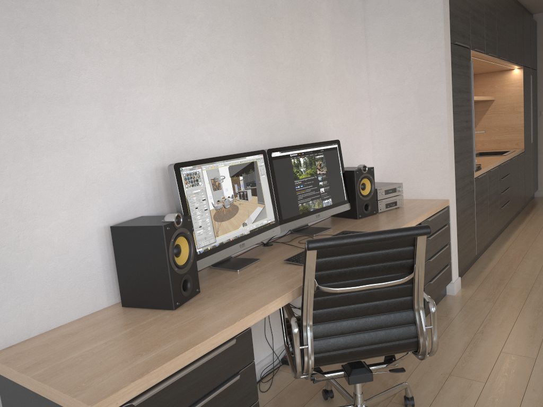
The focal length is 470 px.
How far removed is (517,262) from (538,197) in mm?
3524

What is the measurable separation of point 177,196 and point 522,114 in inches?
222

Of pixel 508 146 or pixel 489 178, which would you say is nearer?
pixel 489 178

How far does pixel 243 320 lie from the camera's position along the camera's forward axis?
5.31 ft

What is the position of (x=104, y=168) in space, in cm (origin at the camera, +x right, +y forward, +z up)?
(-66, 185, 14)

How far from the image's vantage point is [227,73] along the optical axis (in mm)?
2412

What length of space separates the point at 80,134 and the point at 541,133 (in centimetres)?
719

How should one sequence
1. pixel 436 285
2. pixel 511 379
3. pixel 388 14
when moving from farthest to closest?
pixel 388 14, pixel 436 285, pixel 511 379

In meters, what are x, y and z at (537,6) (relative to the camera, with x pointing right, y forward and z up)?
(3.59, 6.34, 2.66)

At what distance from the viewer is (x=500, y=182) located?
16.4ft

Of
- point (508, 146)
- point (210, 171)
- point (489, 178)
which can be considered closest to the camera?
point (210, 171)

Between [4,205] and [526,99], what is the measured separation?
6.46 m

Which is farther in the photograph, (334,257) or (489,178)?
(489,178)

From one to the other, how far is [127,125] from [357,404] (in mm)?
1532

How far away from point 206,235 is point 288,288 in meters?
0.44

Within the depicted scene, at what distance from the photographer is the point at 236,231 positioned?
2236 millimetres

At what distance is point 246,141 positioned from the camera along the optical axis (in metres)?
2.54

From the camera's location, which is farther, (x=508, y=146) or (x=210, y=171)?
(x=508, y=146)

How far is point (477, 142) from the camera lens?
6477 mm

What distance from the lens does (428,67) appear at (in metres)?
3.45

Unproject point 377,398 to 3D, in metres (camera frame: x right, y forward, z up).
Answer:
(0.48, 2.11, -0.88)

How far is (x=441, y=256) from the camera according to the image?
11.2 feet

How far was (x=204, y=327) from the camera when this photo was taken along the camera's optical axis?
5.18ft
